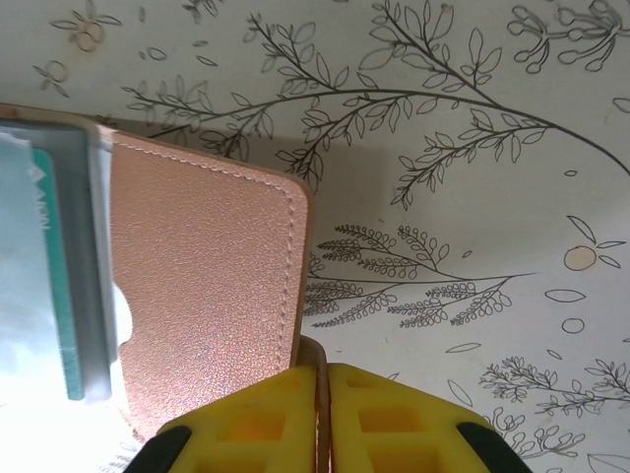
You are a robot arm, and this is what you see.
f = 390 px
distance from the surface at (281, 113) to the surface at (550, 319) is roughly 10.2 centimeters
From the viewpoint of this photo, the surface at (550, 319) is 11.8 centimeters away.
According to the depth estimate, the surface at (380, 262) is 11.8 centimeters from the camera.
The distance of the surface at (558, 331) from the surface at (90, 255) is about 14.3 centimeters.
